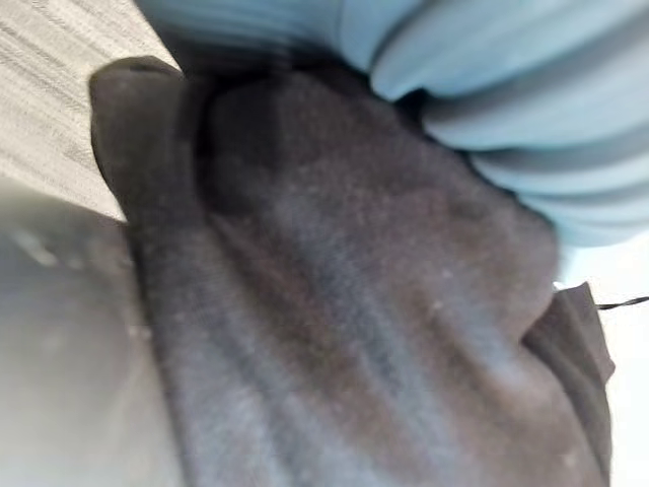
From the surface at [169, 25] to the surface at [164, 166] it is 3.0 centimetres.
The z-distance from the camera to the surface at [169, 25] is 6.5 centimetres.
The segment joining the surface at [48, 440] and the surface at [31, 415] has a length of 0.6 centimetres.
From the look of it, the surface at [111, 237] is 9.3 centimetres from the camera.
Straight-line distance, the surface at [592, 59] to the surface at [111, 237]: 11.9 centimetres.
The camera is separated from the surface at [31, 415] by 6.0 centimetres.
